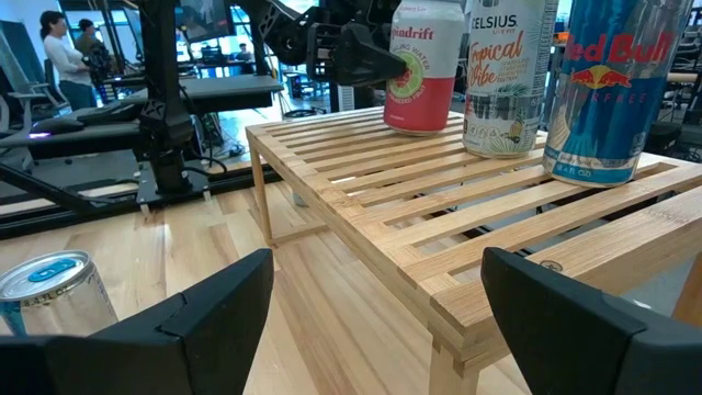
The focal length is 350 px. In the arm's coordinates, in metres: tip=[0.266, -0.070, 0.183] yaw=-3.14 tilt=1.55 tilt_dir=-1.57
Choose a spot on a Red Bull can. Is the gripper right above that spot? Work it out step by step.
Red Bull can: pixel (609, 89)
Spot straight below the gripper: (383, 333)
Gap right in the picture: about 0.138 m
Gap up in the picture: about 0.110 m
Picture right, in the arm's axes = (cos(yaw), sin(yaw)) = (cos(-3.14), sin(-3.14)) = (-1.000, -0.002)
Picture up, in the arm's axes = (-sin(yaw), cos(yaw)) = (0.002, -1.000)
Move = gap right * picture right + gap up * picture up = 0.138 * (-1.000, -0.002) + 0.110 * (0.002, -1.000) = (-0.138, -0.110) m
New position = tip + move = (0.266, -0.070) + (-0.138, -0.110) = (0.128, -0.180) m
Distance to move = sqrt((-0.138)^2 + (-0.110)^2) = 0.176 m
Lined up (within 0.02 m)? 0.176 >= 0.02, so no
